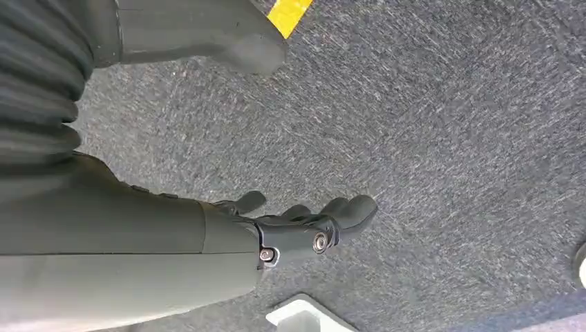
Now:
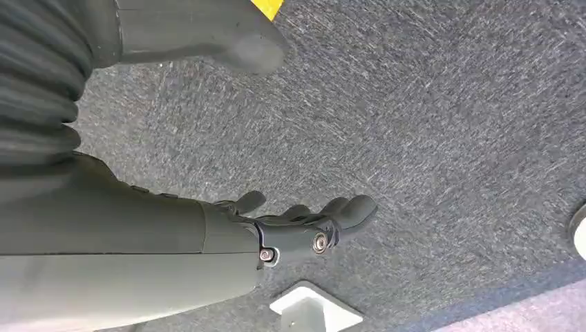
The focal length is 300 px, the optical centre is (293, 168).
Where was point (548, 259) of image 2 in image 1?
[551, 289]
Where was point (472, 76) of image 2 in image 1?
[484, 104]
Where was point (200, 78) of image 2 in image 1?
[211, 88]
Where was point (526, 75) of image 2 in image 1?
[538, 106]
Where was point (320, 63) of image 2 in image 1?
[332, 81]
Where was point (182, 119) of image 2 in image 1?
[191, 127]
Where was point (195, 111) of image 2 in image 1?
[205, 120]
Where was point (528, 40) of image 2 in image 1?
[542, 72]
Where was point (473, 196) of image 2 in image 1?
[479, 221]
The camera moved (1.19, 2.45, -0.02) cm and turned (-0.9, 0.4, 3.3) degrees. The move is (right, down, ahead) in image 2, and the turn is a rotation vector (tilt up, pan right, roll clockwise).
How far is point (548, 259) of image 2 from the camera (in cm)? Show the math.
Match in image 1: (551, 289)
Lens distortion: small
Corrected for the turn = (551, 289) rotated by (0.9, -0.4, -3.3) degrees = (552, 268)
Parallax in y = 268 − 259 = 9 px, too small to triangulate
Depth ≈ 79.7 cm
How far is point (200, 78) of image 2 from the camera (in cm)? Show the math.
Match in image 1: (211, 88)
Lens distortion: small
Corrected for the turn = (211, 88) rotated by (0.9, -0.4, -3.3) degrees = (204, 88)
Parallax in y = 88 − 78 = 10 px
Pixels from centre = 88 − 168 = -80 px
Depth = (focal length × move down − pixels from centre × move ahead) / parallax = (300 × 2.45 − (-80) × (-0.02)) / 10 = (735 − 1.6) / 10 = 733.4 / 10 = 73.3 cm
